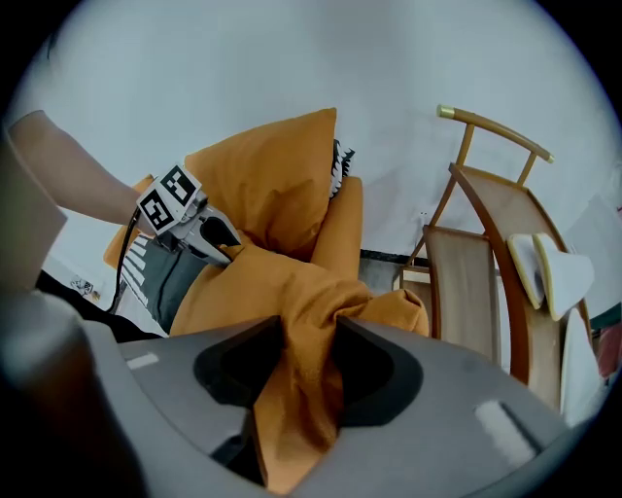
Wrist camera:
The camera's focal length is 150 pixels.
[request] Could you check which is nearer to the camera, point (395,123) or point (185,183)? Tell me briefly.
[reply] Going with point (185,183).
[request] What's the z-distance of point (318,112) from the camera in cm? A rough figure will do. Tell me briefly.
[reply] Close to 26 centimetres.
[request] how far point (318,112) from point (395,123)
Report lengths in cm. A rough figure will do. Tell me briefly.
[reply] 20 centimetres
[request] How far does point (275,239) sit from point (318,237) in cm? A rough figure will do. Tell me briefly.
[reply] Around 13 centimetres, point to point.
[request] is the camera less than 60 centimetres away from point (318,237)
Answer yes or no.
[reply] yes
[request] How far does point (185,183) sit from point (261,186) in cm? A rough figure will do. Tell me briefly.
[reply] That's roughly 17 centimetres.
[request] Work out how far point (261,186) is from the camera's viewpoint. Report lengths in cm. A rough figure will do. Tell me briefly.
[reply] 32 centimetres, roughly.
